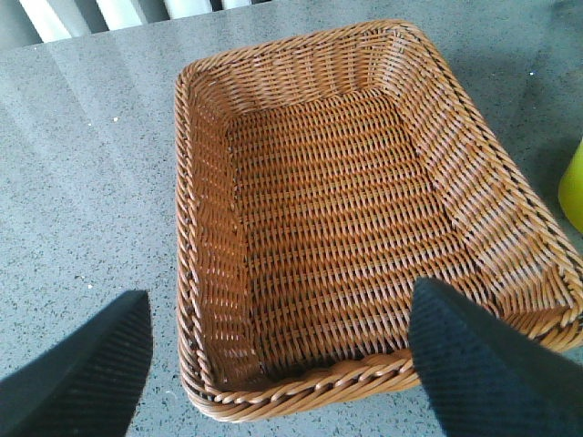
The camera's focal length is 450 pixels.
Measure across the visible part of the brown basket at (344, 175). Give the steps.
True span: about 23.6 cm
Opposite edges: (178, 249), (522, 175)
Apparent span = sqrt((522 - 178)^2 + (249 - 175)^2) = 352 px
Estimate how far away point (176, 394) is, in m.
0.304
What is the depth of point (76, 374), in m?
0.073
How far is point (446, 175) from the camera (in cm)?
36.1
